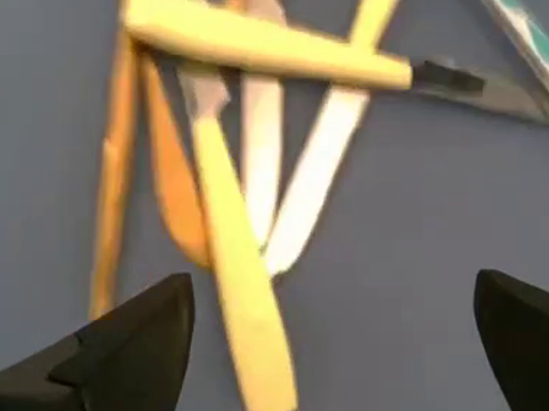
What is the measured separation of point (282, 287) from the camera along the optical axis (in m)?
0.175

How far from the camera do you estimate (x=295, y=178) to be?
181 millimetres

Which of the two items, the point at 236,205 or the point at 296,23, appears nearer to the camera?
the point at 236,205

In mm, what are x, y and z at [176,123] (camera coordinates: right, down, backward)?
(-37, -31, -178)

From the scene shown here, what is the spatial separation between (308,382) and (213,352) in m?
0.037

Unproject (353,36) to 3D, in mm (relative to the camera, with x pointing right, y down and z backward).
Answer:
(32, -69, -192)

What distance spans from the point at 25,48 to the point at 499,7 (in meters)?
0.194

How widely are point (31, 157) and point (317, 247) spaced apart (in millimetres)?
109

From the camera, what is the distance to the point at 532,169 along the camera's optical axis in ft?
0.661

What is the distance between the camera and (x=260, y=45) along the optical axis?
174 millimetres

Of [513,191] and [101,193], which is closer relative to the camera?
[101,193]

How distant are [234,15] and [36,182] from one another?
0.307 feet

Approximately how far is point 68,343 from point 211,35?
0.424ft

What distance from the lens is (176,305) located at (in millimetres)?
93

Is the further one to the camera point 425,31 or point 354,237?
point 425,31

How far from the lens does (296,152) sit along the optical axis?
0.184m

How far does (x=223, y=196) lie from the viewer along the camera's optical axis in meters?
0.170

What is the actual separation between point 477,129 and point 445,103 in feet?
0.059

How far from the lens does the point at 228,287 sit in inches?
6.41

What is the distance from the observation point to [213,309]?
170 millimetres

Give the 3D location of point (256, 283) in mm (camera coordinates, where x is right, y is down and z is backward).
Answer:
(-6, 27, -164)
